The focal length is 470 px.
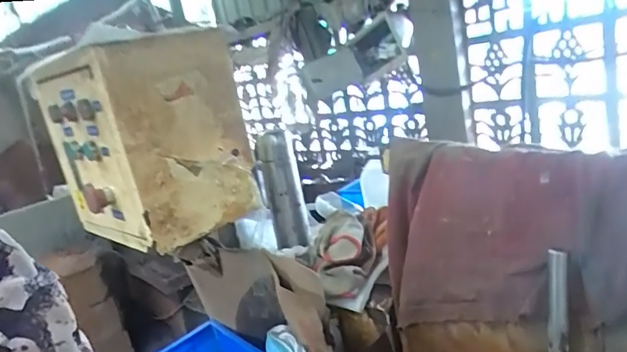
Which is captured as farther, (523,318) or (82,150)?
(82,150)

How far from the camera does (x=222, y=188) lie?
0.716m

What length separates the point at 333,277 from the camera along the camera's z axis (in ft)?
2.395

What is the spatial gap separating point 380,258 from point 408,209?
119mm

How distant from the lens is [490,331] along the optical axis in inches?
20.97

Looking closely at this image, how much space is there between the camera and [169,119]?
628 mm

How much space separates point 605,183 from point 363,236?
36.6cm

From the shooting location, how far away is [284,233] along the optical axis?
34.75 inches

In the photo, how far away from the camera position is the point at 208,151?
2.283 feet

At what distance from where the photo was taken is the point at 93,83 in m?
0.603

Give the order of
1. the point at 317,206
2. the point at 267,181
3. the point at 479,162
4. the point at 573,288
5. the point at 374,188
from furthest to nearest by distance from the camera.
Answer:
1. the point at 317,206
2. the point at 374,188
3. the point at 267,181
4. the point at 479,162
5. the point at 573,288

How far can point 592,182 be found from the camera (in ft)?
1.744

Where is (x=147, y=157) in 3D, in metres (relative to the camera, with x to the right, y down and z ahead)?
(-0.224, -0.026, 0.634)

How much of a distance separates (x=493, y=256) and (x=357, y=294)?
24.1 centimetres

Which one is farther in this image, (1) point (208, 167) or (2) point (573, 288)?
(1) point (208, 167)

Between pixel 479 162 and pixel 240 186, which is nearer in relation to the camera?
pixel 479 162

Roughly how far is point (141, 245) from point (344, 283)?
0.306 metres

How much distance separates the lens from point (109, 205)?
707 mm

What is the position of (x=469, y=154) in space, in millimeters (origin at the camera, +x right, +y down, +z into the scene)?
(214, -30, 645)

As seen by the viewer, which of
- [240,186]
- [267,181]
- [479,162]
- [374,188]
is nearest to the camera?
[479,162]

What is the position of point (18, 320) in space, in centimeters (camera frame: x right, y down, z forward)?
(-10.8, 5.3, 17.2)

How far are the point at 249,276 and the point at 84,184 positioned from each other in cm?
31.4

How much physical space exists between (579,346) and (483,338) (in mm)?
112
